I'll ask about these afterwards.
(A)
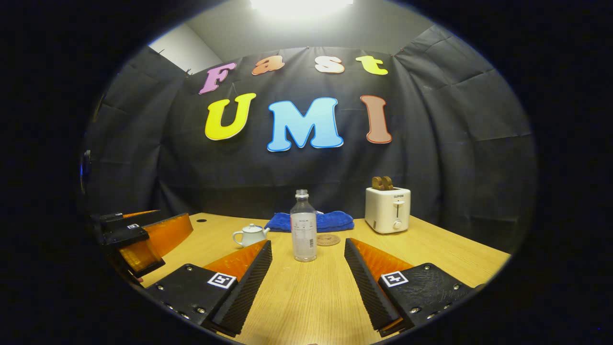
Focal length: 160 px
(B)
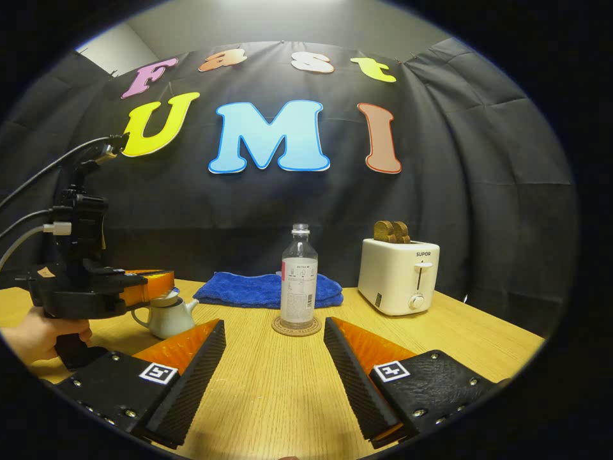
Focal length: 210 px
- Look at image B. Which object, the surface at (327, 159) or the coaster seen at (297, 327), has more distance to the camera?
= surface at (327, 159)
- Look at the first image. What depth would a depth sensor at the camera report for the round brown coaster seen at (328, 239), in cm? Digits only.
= 43
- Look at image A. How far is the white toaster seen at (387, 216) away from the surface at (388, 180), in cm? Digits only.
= 15
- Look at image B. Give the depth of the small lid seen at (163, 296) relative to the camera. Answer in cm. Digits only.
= 20
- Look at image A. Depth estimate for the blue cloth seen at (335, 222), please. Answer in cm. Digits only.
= 52
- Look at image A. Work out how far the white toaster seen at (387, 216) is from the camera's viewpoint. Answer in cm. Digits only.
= 40
